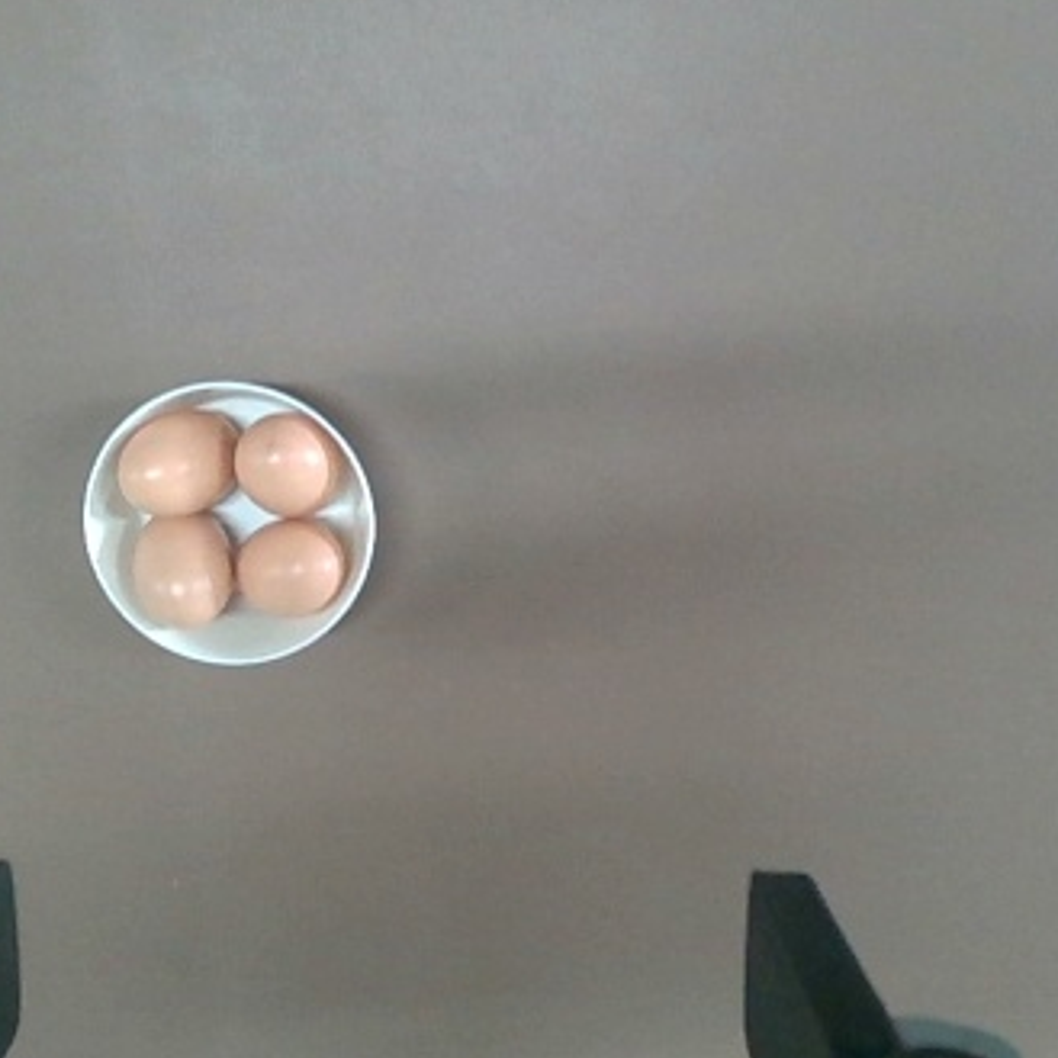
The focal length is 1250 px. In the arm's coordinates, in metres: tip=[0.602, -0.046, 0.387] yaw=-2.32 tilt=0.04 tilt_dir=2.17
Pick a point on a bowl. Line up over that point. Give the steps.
Bowl: pixel (229, 525)
Going straight down, the gripper lands at: (452, 440)
Gap right in the picture ≈ -0.096 m
Gap up in the picture ≈ -0.033 m
Picture right, in the arm's axes = (cos(yaw), sin(yaw)) = (cos(-2.32), sin(-2.32)) = (-0.681, -0.732)
Picture up, in the arm's axes = (-sin(yaw), cos(yaw)) = (0.732, -0.681)
Move = gap right × picture right + gap up × picture up = -0.096 × (-0.681, -0.732) + (-0.033) × (0.732, -0.681) = (0.041, 0.093) m
Goal = tip + move = (0.602, -0.046) + (0.041, 0.093) = (0.643, 0.047) m
Distance to move = √(0.041² + 0.093²) = 0.102 m
Lined up before the move (within 0.02 m)? 0.102 ≥ 0.02, so no
